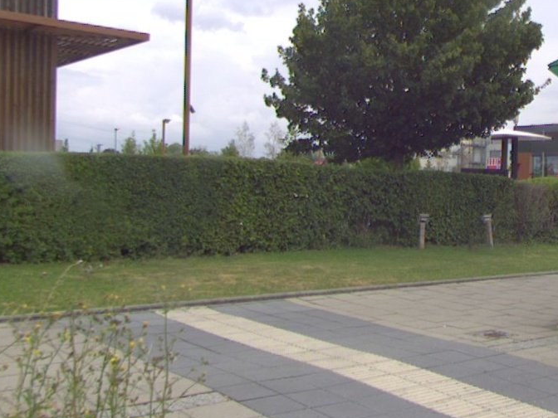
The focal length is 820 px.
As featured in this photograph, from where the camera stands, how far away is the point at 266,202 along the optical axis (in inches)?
508

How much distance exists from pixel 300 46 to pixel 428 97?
2.83 m

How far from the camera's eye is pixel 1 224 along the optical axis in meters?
10.7

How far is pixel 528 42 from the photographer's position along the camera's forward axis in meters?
14.5

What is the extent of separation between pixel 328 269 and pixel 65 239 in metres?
3.47

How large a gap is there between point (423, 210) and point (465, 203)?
44.0 inches

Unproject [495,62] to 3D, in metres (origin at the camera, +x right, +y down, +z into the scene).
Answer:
(3.72, -2.41, 13.77)

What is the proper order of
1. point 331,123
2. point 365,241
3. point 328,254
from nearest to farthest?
point 328,254, point 365,241, point 331,123

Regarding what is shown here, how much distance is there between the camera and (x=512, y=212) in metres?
16.1

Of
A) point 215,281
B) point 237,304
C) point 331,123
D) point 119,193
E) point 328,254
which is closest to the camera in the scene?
point 237,304

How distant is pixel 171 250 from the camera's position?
39.6 feet

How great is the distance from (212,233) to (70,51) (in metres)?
8.89

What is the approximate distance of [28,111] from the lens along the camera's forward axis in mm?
16927

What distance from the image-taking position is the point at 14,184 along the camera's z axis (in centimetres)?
1075

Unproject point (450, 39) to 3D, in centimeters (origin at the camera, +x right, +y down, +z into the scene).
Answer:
(273, -259, 1285)

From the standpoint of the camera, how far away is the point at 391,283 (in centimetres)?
959

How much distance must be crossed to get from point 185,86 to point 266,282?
37.4 ft

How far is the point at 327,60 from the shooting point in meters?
14.3

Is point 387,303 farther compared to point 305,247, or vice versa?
point 305,247

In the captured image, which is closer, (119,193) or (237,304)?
(237,304)

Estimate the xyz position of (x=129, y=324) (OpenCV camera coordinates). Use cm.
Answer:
(-122, 93, 704)

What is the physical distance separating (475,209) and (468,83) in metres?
2.36
